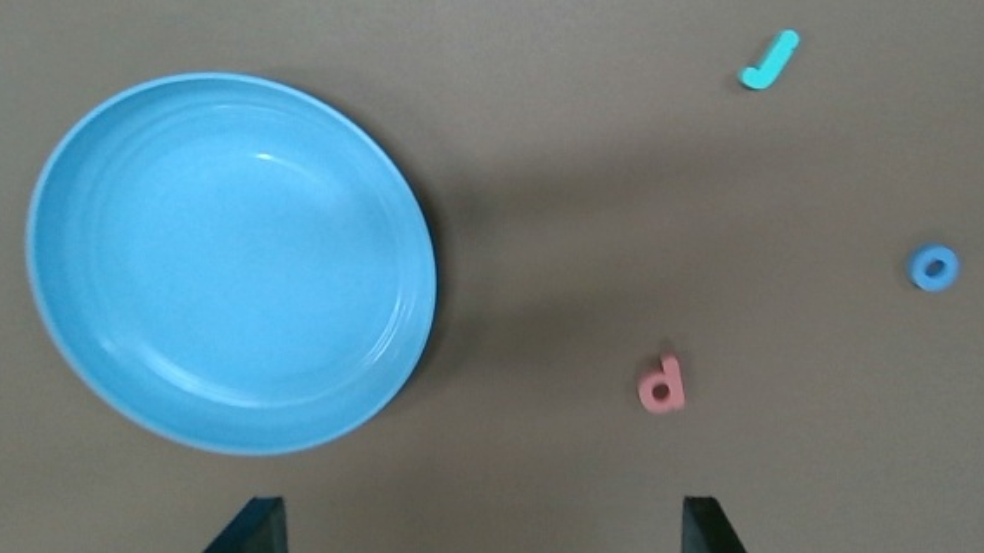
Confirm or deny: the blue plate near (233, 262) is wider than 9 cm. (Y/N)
Y
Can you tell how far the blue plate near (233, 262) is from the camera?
13.7 in
